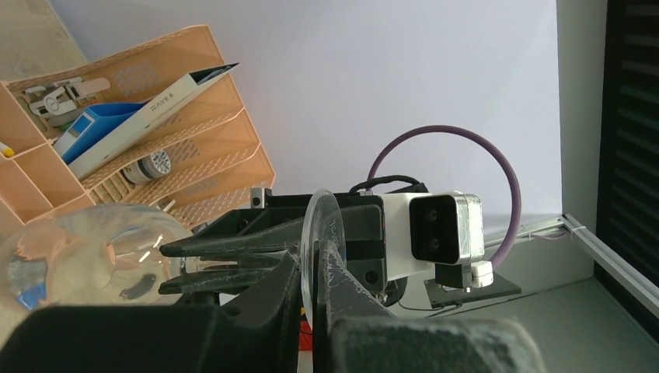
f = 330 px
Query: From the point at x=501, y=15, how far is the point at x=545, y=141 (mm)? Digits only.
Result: 310
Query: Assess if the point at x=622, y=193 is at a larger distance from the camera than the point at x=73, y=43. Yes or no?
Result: Yes
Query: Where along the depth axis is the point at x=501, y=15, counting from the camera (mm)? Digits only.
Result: 664
